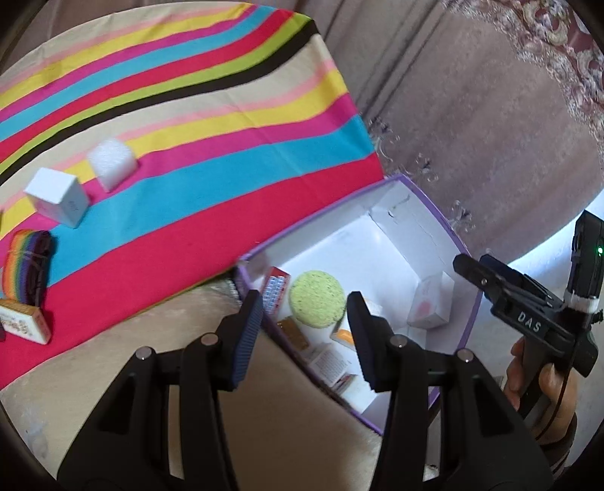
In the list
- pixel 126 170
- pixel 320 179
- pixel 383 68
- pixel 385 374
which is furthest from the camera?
pixel 383 68

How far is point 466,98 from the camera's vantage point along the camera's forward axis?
0.543 meters

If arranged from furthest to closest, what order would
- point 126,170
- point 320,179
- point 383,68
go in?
point 383,68, point 320,179, point 126,170

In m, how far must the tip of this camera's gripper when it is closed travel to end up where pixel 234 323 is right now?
0.051

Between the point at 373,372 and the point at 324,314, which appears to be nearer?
the point at 373,372

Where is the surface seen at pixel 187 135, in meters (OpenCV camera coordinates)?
(-0.145, -0.128, 0.244)

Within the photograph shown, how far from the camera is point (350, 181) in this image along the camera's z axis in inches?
12.08

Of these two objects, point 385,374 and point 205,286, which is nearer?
point 385,374

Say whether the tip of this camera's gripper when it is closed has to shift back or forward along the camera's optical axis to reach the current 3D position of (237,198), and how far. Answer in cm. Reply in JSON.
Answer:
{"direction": "forward", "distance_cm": 9.5}

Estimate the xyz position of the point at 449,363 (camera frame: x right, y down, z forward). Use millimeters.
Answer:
(53, 46, 65)

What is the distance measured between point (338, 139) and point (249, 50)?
25.8 cm

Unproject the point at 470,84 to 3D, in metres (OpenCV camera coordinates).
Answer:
(0.556, -0.518, 0.503)

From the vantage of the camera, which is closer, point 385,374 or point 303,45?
point 385,374

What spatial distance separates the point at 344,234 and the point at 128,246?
31.6cm

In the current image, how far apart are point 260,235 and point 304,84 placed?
258mm

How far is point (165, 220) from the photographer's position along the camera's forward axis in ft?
0.608

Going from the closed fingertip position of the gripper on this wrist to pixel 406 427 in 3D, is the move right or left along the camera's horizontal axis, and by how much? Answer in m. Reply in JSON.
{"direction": "right", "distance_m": 0.026}

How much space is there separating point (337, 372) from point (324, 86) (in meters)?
0.414

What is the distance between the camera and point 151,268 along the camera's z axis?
0.544ft

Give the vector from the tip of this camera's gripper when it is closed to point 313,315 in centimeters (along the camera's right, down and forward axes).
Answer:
(1.3, 6.7, 17.1)

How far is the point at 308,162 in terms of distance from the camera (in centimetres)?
28.9

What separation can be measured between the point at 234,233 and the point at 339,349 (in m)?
0.203

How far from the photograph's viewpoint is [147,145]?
0.222 meters

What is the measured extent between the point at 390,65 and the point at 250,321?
92.9 centimetres

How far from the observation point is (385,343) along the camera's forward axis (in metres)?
0.077

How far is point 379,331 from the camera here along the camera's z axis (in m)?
0.083

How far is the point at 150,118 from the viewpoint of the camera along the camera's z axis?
243 mm
